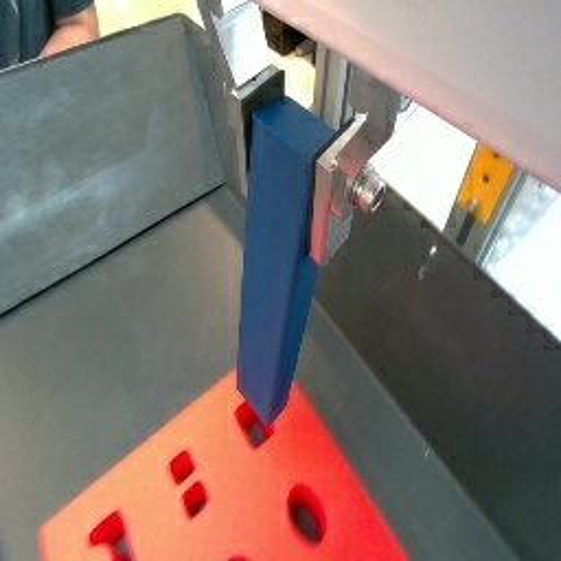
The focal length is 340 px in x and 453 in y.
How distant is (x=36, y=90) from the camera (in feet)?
1.483

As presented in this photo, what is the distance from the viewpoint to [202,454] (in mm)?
305

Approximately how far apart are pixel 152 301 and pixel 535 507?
432mm

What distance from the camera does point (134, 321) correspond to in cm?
43.4

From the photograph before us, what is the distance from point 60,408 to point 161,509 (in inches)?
6.90

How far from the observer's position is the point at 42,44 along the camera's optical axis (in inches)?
30.17

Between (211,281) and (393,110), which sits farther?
(211,281)

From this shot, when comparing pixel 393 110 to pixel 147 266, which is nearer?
pixel 393 110

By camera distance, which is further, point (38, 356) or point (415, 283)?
point (38, 356)

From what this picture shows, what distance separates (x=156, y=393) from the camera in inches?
15.22

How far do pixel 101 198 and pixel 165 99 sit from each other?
14.8 cm

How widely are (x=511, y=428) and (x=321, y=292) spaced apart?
223 millimetres

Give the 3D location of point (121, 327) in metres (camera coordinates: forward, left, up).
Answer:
(0.429, 0.192, -0.045)

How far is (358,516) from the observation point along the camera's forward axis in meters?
0.281

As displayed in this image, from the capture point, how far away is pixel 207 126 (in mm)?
544

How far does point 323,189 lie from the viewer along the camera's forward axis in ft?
0.385

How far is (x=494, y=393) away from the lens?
29.7cm

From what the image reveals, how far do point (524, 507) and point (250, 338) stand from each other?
28.3cm

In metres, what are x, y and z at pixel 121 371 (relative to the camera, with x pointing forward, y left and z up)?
(0.400, 0.179, -0.080)

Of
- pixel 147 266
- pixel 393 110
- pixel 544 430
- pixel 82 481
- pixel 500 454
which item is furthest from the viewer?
pixel 147 266

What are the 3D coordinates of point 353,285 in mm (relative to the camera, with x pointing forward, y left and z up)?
(395, -92, -5)

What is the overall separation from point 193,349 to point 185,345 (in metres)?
0.012

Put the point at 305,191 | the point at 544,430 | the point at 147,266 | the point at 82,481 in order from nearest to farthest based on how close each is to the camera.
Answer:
the point at 305,191 → the point at 544,430 → the point at 82,481 → the point at 147,266
